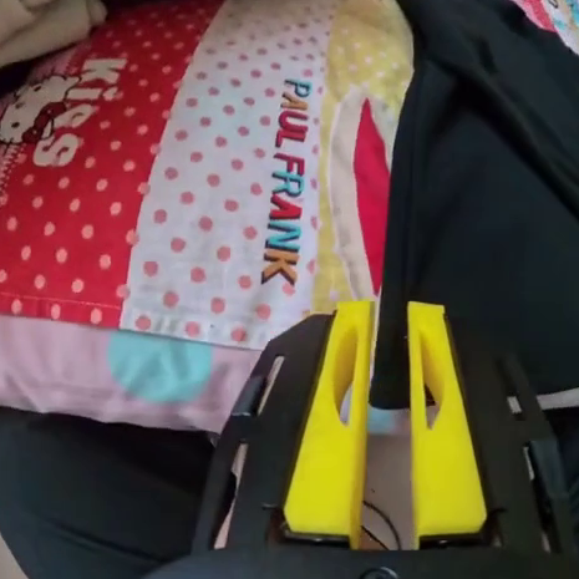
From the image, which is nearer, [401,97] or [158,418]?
[158,418]

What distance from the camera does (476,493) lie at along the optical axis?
5.7 centimetres

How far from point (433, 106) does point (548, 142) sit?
202 mm

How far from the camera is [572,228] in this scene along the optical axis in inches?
12.97

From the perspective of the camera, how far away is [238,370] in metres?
0.230

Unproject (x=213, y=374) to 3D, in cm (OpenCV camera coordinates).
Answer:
(-5.1, 5.3, 22.8)

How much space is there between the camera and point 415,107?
0.980ft

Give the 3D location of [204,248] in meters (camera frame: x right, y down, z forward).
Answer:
(-0.056, -0.026, 0.232)

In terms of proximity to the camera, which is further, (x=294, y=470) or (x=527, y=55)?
(x=527, y=55)

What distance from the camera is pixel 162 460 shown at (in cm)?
24.6

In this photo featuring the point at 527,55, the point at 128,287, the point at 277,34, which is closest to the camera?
the point at 128,287

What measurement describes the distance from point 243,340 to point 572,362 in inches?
13.04

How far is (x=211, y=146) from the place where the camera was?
0.252m

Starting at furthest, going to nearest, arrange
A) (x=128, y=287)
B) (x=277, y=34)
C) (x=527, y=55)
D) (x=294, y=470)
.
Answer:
(x=527, y=55)
(x=277, y=34)
(x=128, y=287)
(x=294, y=470)

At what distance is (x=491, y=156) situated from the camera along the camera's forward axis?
323 mm

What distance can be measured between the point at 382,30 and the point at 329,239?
0.293 metres

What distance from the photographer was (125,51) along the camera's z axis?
26.5 centimetres

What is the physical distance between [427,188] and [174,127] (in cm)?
21.3

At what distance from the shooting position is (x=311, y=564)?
1.87 inches

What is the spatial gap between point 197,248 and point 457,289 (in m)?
0.209

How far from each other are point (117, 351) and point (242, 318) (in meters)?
0.083

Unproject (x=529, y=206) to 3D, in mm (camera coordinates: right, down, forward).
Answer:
(256, -98, 319)

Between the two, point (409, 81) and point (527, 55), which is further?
point (527, 55)
